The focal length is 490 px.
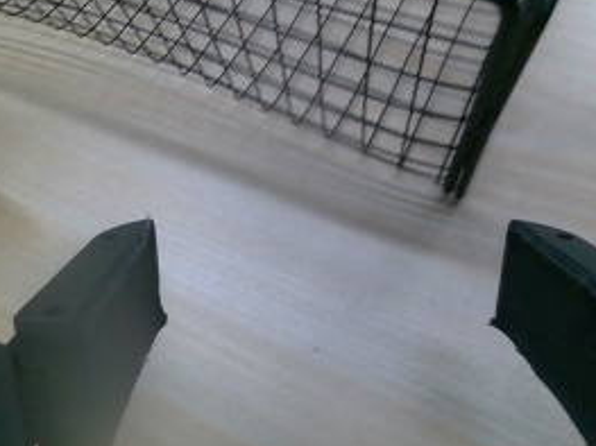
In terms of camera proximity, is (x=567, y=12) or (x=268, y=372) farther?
(x=567, y=12)

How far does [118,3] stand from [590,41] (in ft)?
0.629

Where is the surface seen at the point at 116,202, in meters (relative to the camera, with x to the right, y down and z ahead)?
(-0.064, -0.007, 0.171)

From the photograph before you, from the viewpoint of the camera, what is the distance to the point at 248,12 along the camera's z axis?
8.02 inches

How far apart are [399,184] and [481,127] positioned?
1.66 inches

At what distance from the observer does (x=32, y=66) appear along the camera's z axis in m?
0.204

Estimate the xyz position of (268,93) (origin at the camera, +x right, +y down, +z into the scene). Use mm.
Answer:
(-11, -48, 184)

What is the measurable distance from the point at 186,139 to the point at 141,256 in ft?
0.325

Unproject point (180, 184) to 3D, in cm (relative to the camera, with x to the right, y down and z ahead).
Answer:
(-4.1, -1.4, 17.2)

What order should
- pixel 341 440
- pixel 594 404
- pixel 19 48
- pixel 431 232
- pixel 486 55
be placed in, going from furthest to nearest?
pixel 19 48
pixel 486 55
pixel 431 232
pixel 341 440
pixel 594 404

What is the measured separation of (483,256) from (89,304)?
0.385ft

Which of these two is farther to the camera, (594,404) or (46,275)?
(46,275)

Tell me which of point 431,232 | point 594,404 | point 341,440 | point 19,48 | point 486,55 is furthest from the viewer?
point 19,48

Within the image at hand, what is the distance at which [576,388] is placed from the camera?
3.20 inches

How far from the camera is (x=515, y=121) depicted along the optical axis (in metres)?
0.170

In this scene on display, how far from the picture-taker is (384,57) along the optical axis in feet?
0.606

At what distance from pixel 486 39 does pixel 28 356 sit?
18.2cm

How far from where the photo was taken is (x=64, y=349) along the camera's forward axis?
0.209 ft

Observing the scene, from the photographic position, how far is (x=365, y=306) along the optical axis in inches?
5.78

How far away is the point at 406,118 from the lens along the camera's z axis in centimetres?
17.3

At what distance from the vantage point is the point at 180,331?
0.149m

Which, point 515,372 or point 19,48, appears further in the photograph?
point 19,48

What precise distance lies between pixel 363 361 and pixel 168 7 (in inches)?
6.59
